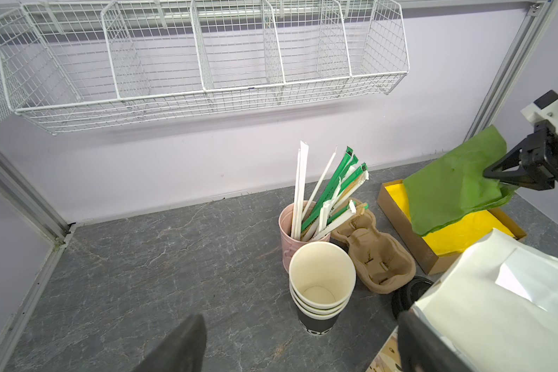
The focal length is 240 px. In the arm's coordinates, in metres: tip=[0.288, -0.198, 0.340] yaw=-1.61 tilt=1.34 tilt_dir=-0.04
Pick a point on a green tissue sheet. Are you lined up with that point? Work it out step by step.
Green tissue sheet: at (455, 183)
Going straight down, the gripper lands: below the image
Offset right in the image ≈ 0.292 m
Offset up in the image ≈ 0.298 m
Image right, in the arm's axes = (cos(yaw), sin(yaw)) = (cos(-1.61), sin(-1.61)) = (-0.039, -0.999)
Image up, in the arm's axes = (-sin(yaw), cos(yaw)) = (0.999, -0.039)
Move = offset right × image right + offset up × image up = 0.292 × (-0.039, -0.999) + 0.298 × (0.999, -0.039) = (0.286, -0.303) m
Target = tip + move = (0.288, -0.198) + (0.286, -0.303) = (0.574, -0.501) m
Distance to move = √(0.286² + (-0.303)²) = 0.417 m
Lined up (within 0.02 m)? 0.417 ≥ 0.02, so no
